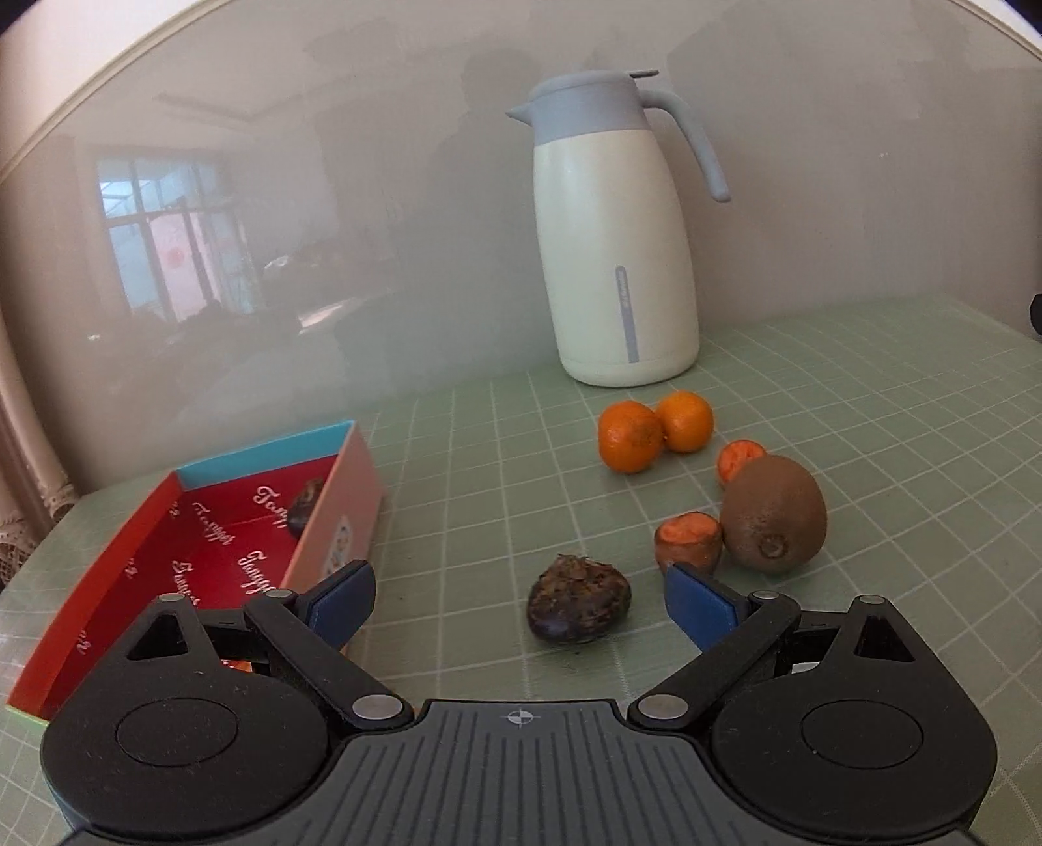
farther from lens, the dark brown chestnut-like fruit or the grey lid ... The grey lid
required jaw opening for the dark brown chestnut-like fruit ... 40 millimetres
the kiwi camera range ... 173 millimetres
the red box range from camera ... 301 millimetres
